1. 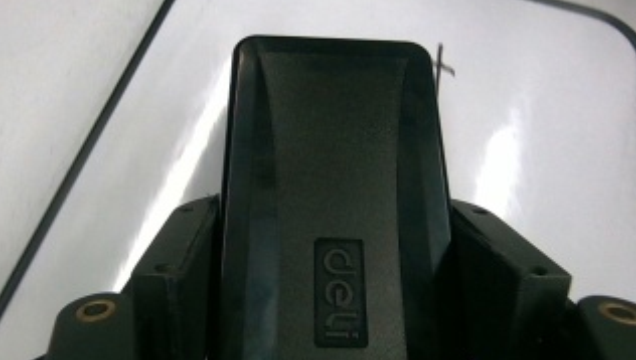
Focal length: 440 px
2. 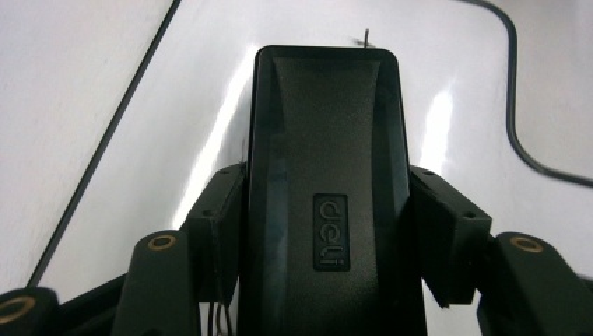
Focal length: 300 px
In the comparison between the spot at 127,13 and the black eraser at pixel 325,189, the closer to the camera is the black eraser at pixel 325,189.
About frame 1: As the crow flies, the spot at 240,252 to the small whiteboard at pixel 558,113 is 12 centimeters.
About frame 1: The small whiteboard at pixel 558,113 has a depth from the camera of 15 centimeters.
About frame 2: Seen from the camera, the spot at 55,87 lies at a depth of 14 centimeters.
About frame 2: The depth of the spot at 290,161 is 8 centimeters.
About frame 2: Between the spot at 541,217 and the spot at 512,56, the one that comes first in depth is the spot at 541,217.
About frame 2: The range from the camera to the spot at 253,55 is 14 centimeters.
